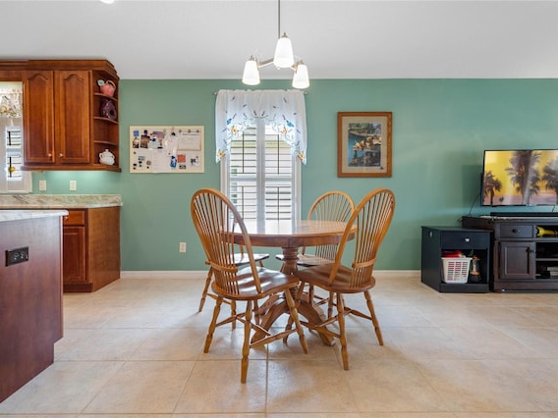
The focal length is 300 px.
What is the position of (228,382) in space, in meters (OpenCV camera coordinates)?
(-0.25, 0.85, 1.49)

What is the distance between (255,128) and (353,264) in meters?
2.26

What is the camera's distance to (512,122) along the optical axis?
3466 mm

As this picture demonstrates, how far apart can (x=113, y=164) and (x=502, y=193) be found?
13.4 ft

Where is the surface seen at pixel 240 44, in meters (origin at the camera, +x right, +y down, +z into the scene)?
(-0.37, -1.56, 2.88)

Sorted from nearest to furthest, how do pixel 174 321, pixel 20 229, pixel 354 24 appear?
1. pixel 20 229
2. pixel 174 321
3. pixel 354 24

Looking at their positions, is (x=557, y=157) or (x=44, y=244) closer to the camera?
(x=44, y=244)

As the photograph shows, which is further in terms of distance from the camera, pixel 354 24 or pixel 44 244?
pixel 354 24

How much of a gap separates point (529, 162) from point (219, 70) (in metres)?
3.31

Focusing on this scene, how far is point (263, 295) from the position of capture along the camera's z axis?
1538 mm

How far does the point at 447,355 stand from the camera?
1.76 metres

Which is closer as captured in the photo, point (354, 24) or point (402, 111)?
point (354, 24)

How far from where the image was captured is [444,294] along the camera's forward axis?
290cm

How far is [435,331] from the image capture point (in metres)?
2.08

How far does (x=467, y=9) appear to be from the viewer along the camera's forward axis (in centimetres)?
260

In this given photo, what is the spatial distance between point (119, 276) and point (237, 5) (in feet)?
9.74

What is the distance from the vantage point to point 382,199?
1.68 m

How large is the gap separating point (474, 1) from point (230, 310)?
324 centimetres

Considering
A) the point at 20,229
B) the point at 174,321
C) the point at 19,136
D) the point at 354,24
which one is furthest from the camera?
the point at 19,136

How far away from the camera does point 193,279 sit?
3.35m

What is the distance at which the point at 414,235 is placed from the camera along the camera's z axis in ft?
11.4

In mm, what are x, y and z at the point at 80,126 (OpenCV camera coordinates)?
(-2011, -837, 3026)

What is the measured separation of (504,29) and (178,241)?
3.81 meters
